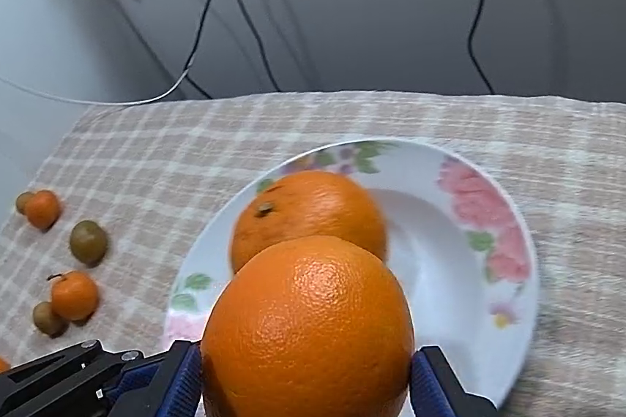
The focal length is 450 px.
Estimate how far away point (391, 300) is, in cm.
11.9
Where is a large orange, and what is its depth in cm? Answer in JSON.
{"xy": [312, 201], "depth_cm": 18.6}
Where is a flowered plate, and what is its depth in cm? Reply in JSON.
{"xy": [463, 260], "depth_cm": 19.3}
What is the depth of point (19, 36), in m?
0.433
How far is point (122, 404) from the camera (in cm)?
9.0
